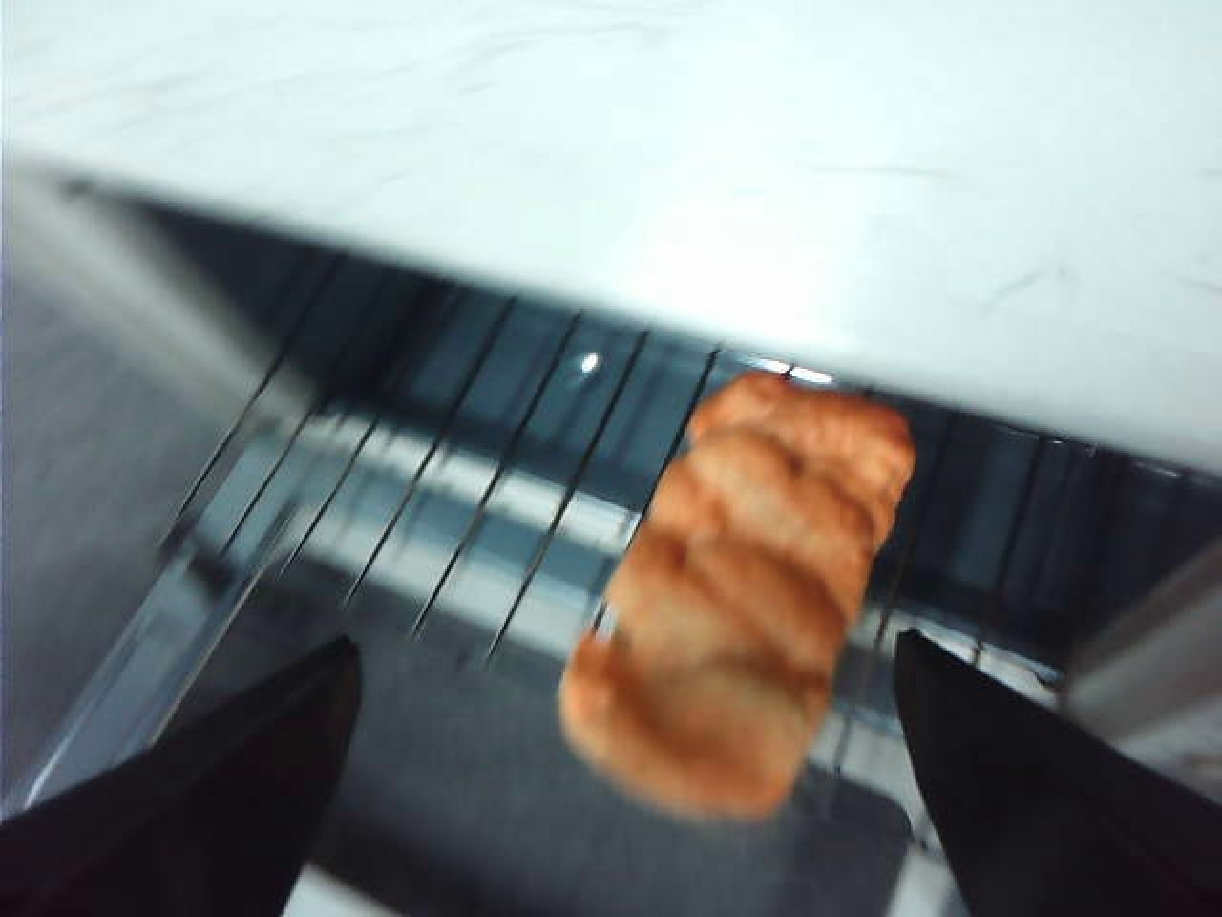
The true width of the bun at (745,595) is 5.1cm.
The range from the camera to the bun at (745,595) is 17.9cm.
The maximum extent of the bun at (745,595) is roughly 9.5cm.
